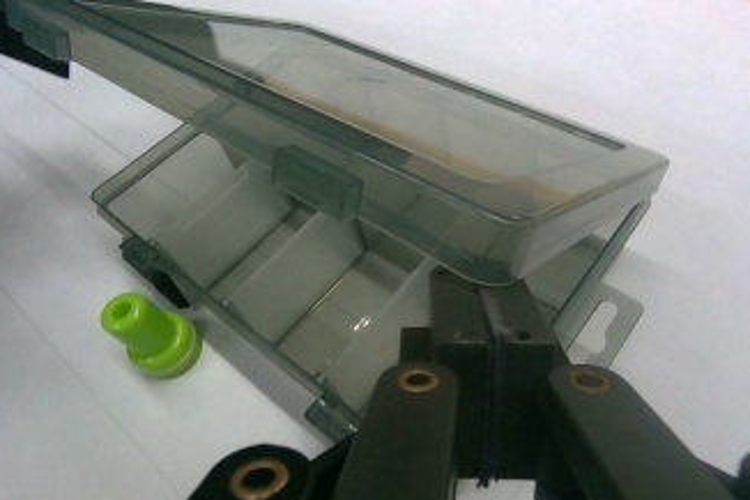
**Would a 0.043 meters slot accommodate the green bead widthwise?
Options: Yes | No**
Yes

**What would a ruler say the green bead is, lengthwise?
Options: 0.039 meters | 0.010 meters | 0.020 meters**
0.039 meters

